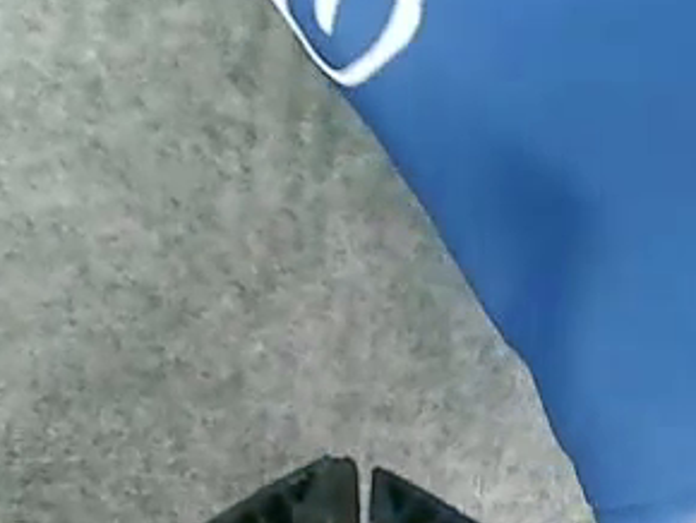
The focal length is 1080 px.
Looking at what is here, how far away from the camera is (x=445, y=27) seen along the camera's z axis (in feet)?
0.58

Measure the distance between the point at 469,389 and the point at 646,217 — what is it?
0.09 meters

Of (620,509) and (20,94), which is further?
(20,94)

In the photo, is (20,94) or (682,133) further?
(20,94)

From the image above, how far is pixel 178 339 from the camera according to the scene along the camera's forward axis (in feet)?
0.79

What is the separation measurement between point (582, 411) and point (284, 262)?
0.08m

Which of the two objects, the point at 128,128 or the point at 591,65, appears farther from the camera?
the point at 128,128

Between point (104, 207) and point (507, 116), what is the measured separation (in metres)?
0.10

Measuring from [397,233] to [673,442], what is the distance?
85 millimetres

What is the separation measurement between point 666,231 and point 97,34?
4.79 inches

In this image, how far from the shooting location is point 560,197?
0.580ft

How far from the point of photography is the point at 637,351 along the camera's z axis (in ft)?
0.58

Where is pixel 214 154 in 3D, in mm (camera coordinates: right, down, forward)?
(-28, -22, 233)

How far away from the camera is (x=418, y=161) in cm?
18.7

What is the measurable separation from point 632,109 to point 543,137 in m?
0.01

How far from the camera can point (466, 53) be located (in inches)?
6.99

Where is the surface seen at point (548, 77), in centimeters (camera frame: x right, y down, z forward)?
(3.2, -3.0, 17.4)

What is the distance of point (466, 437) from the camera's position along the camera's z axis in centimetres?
25.2

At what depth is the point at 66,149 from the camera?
0.23m

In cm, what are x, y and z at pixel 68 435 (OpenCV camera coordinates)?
(-6.1, 3.9, 24.3)

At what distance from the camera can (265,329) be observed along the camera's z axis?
0.794 ft
